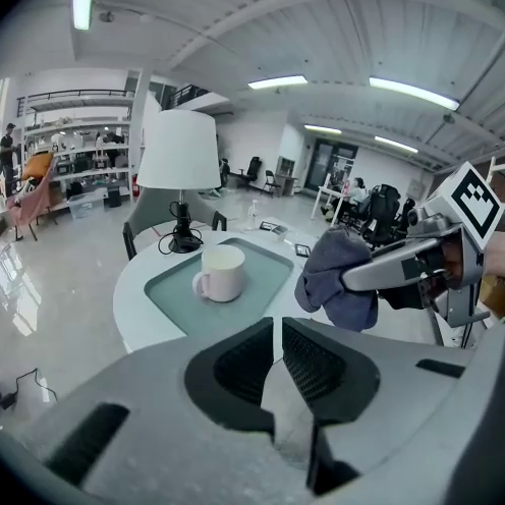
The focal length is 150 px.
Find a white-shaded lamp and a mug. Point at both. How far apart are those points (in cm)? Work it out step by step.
White-shaded lamp: at (177, 152), depth ≈ 25.3 cm
Mug: at (221, 273), depth ≈ 26.0 cm
Offset across the image ≈ 25.8 cm
Depth offset = 26.0 - 25.3 = 0.7 cm
Straight-line distance = √(offset across the image² + depth offset²) = √(25.8² + 0.7²) = 25.8 cm
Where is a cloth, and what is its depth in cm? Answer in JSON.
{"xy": [336, 279], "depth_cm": 15.2}
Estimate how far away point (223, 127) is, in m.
4.601
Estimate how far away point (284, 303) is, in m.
0.336
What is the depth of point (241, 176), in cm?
470.1
